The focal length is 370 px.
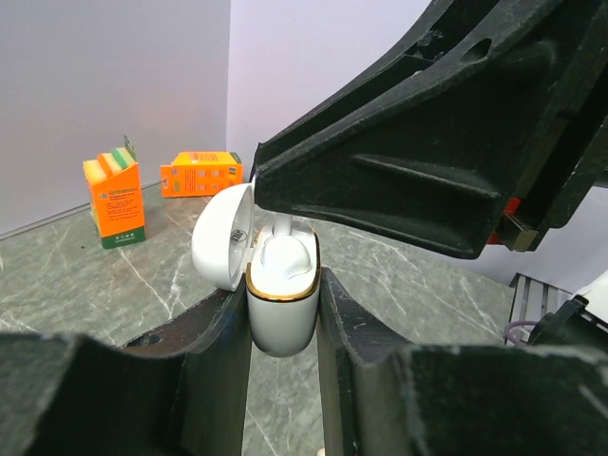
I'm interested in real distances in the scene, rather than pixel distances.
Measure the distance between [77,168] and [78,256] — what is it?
0.628ft

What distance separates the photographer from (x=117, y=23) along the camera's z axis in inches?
24.26

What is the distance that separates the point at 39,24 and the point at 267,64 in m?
0.40

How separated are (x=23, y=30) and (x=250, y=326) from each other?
63.5cm

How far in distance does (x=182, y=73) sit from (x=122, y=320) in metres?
0.52

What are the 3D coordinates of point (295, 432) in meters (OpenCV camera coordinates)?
(-0.007, 0.210, 0.383)

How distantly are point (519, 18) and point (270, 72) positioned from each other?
761mm

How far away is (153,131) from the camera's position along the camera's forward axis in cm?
76.0

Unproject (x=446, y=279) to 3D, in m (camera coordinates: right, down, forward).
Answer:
(0.250, 0.086, 0.647)

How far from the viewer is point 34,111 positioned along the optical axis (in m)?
0.57

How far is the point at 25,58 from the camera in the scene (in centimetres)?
53.7

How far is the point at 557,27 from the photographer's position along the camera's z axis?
0.311 ft

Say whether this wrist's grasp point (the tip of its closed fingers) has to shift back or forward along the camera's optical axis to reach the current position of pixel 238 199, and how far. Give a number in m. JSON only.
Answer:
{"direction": "back", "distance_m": 0.028}

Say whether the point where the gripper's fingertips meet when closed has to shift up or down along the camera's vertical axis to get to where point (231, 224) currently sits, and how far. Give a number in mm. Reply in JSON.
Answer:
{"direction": "up", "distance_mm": 19}

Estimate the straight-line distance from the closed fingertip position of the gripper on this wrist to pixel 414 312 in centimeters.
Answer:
46.2

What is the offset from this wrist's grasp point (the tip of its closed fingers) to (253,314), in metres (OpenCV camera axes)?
(-0.009, 0.008, -0.037)

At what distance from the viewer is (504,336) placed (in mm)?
544

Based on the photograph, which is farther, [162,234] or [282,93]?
[282,93]

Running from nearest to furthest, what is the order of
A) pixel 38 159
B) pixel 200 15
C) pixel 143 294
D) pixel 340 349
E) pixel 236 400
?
pixel 340 349
pixel 236 400
pixel 143 294
pixel 38 159
pixel 200 15

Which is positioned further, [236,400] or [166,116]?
[166,116]

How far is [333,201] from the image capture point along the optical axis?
12.9 centimetres

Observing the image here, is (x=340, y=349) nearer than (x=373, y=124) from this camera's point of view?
Yes

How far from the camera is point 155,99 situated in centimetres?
73.3

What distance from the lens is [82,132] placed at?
646 mm

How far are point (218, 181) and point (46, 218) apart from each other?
317 mm

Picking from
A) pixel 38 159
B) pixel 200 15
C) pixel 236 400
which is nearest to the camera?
pixel 236 400

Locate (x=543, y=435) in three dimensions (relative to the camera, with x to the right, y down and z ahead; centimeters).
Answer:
(1.9, 1.7, 3.0)
